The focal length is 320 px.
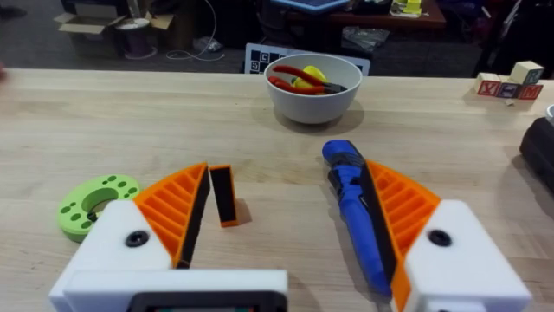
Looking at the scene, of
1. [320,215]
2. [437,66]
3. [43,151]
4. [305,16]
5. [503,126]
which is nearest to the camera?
[320,215]

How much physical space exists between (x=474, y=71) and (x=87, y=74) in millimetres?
2684

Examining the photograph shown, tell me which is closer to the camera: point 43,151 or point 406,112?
point 43,151

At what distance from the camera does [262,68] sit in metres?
1.596

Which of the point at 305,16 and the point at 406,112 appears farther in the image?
the point at 305,16

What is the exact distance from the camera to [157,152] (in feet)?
1.492

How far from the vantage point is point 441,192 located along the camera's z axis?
0.392 m

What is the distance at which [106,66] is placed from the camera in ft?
9.416

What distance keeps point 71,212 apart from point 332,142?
1.028 ft

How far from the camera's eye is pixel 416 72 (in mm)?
2695

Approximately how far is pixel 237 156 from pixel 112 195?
16.3cm

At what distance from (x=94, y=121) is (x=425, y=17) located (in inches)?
50.93

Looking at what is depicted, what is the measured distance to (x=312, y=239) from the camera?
0.339 m

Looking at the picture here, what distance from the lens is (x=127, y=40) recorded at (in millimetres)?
2943

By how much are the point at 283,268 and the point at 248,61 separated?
57.48 inches

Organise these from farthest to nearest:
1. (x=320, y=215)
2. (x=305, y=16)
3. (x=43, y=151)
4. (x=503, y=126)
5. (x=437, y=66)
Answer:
(x=437, y=66), (x=305, y=16), (x=503, y=126), (x=43, y=151), (x=320, y=215)

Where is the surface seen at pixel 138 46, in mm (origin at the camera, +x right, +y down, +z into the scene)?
(-1350, -992, 2992)

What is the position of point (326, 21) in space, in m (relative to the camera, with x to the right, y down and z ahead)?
(0.196, -0.555, 1.350)

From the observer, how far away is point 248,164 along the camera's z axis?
43.5 cm

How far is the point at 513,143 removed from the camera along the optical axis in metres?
0.470

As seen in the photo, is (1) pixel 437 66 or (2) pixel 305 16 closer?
(2) pixel 305 16

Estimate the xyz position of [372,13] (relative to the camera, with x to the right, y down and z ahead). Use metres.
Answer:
(0.385, -0.579, 1.330)

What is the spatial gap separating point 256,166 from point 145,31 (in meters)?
3.055
